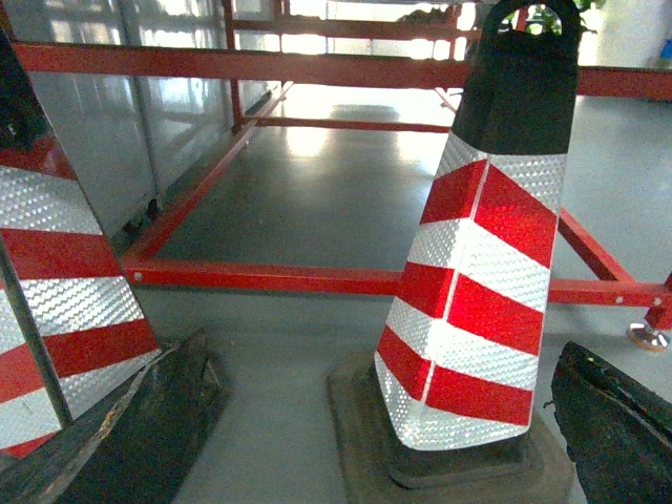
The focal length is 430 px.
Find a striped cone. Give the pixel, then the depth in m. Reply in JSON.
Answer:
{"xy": [473, 273], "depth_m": 0.492}

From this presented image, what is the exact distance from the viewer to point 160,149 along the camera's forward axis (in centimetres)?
129.2

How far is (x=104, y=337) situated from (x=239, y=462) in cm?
29.1

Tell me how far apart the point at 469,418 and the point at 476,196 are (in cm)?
31.6

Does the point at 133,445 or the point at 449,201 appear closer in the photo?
the point at 133,445

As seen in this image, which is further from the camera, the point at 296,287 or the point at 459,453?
the point at 296,287

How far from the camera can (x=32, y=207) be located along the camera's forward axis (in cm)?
45.5

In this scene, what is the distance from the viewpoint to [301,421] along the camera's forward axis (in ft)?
2.43

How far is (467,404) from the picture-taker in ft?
1.89

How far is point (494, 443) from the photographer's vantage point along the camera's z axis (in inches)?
24.47

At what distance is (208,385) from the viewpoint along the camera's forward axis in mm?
696

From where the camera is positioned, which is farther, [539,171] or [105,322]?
[105,322]

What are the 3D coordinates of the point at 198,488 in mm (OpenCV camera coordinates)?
(-219, 340, 631)

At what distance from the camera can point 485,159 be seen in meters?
0.45

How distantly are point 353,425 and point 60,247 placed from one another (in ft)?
1.65

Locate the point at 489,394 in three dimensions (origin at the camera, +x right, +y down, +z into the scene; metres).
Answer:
(0.196, 0.180, 0.575)

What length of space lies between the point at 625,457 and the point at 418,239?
51.7cm

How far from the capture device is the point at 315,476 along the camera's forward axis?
25.92 inches
